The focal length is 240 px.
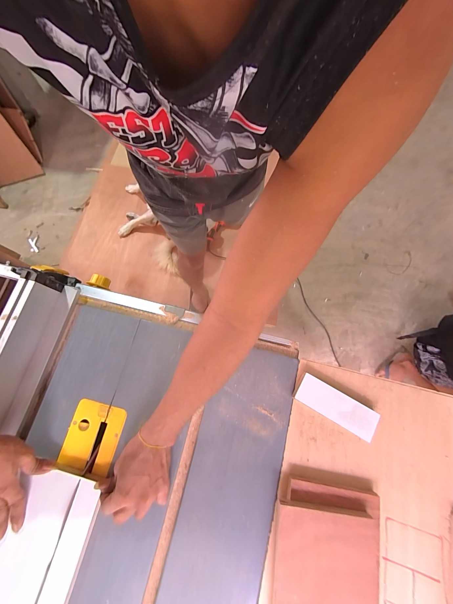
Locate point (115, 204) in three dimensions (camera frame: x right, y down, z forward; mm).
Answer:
(-668, -587, 1450)

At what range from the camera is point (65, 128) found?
176.0cm

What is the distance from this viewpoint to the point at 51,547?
1.232ft

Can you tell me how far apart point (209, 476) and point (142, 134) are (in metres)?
0.508

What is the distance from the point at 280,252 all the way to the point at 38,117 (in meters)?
2.441

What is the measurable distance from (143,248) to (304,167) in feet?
4.281

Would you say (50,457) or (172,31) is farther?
(50,457)

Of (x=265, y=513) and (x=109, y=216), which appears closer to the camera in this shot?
(x=265, y=513)

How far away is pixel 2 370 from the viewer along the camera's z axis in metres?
0.408

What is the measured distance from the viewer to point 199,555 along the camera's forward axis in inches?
15.06

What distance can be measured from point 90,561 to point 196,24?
0.660 m

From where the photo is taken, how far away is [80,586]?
379 mm

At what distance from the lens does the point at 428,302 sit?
4.371 feet

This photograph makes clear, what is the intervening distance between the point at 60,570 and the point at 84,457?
14.5cm

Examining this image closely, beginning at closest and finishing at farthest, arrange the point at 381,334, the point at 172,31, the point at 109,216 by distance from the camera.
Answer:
1. the point at 172,31
2. the point at 381,334
3. the point at 109,216

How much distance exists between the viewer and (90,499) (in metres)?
0.394

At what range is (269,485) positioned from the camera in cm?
40.9

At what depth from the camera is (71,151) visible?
1.703 metres

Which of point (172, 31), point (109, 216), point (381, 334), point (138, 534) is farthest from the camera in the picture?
point (109, 216)

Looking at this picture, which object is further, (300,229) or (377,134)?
(300,229)

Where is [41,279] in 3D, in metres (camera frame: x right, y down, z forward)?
(-0.341, -0.042, 0.446)

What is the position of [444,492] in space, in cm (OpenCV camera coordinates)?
(36.2, 31.7, 40.2)

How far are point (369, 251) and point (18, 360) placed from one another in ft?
5.324
